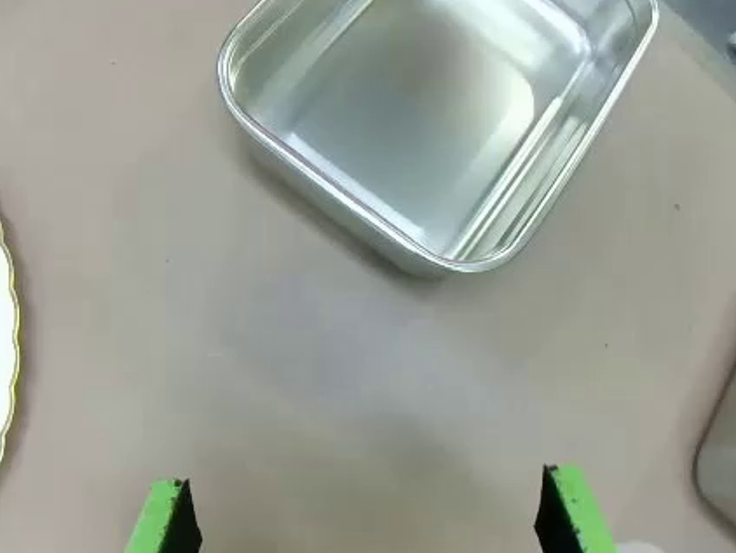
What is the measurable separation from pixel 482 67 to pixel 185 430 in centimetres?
21.1

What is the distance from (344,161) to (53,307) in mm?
137

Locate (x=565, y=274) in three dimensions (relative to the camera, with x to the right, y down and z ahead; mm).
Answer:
(90, -1, 277)

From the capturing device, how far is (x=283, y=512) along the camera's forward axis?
236 millimetres

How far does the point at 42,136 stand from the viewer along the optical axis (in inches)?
9.64

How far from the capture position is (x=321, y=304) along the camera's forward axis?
0.254 meters

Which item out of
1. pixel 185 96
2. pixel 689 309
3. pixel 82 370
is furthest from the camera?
pixel 689 309

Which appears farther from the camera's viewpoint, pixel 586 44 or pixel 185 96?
pixel 586 44

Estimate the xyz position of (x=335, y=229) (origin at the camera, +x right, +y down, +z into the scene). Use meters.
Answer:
(-0.013, -0.020, 0.261)

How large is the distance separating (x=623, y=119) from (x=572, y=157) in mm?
100

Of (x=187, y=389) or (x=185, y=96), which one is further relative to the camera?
(x=185, y=96)

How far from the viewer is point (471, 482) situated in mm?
252

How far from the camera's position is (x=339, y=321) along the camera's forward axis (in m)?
0.254

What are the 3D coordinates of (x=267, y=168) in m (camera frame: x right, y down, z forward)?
(-0.042, -0.046, 0.260)

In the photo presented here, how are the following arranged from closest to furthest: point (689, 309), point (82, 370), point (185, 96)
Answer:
point (82, 370), point (185, 96), point (689, 309)

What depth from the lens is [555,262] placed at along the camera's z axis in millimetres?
278

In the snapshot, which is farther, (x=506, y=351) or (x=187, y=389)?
(x=506, y=351)

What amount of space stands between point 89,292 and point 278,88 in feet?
0.387

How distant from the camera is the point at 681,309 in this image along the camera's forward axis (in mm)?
286

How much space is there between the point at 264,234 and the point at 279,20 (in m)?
0.087

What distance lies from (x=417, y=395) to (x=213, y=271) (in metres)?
0.098

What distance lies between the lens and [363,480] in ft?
0.801

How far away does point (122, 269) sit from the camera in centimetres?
24.2
